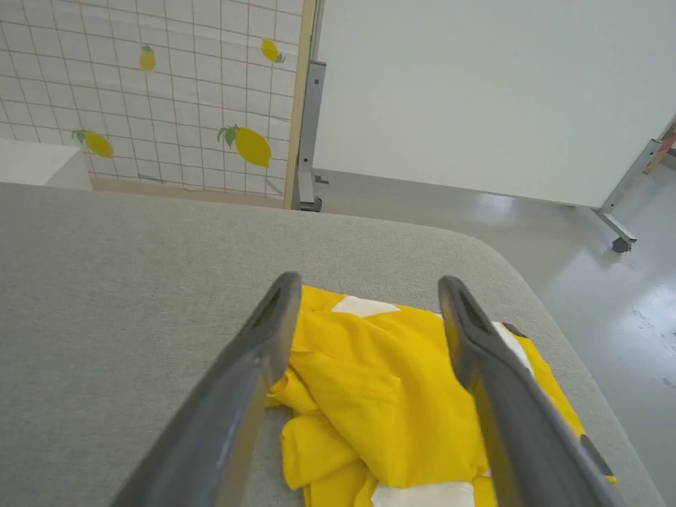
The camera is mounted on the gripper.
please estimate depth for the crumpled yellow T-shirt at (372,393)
19.6cm
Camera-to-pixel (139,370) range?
22.0cm
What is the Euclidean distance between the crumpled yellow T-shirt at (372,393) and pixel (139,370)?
14.4cm
